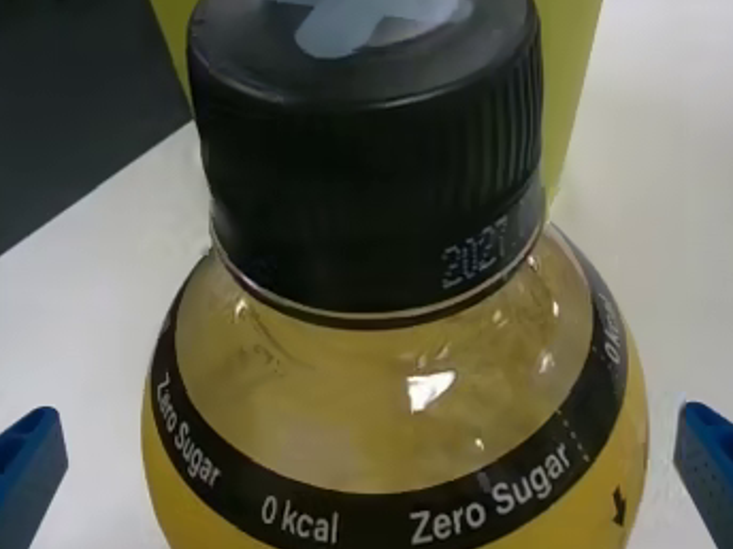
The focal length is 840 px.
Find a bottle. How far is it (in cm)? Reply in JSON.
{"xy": [410, 469], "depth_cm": 7.8}
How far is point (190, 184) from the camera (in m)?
0.371
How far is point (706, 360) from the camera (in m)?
0.286
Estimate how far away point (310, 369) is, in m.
0.080
